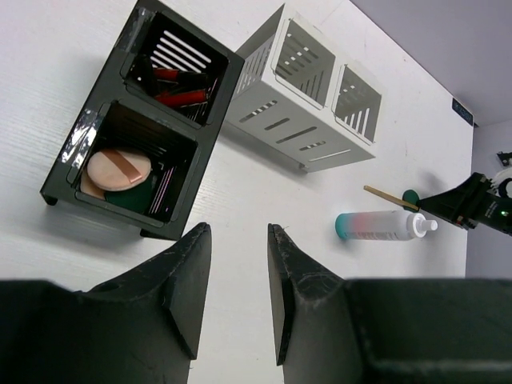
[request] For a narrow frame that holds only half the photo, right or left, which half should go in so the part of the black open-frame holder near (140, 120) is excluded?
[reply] right
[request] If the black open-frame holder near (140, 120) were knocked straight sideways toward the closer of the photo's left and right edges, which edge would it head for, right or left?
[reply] left
